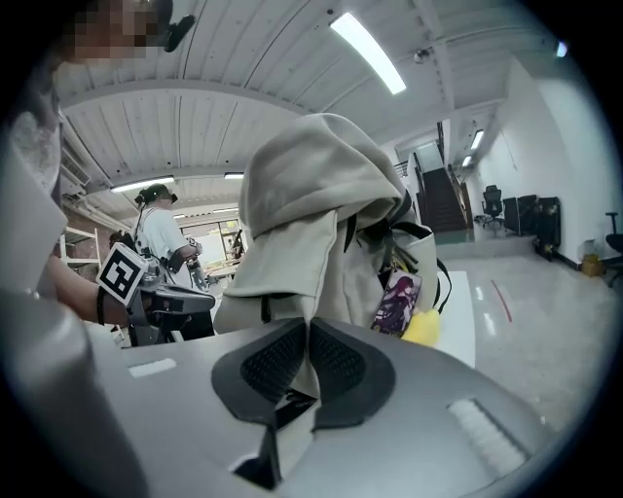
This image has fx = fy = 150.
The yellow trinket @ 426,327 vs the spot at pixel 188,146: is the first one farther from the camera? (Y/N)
N.
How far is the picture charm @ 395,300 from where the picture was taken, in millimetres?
Approx. 166 millimetres.
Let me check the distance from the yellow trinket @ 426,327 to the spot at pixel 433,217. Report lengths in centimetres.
Approx. 473.6 centimetres.
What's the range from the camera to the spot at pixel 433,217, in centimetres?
Approx. 336.7 centimetres.
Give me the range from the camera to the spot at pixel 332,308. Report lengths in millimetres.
Approx. 162 millimetres.
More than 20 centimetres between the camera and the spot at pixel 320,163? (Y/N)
N.
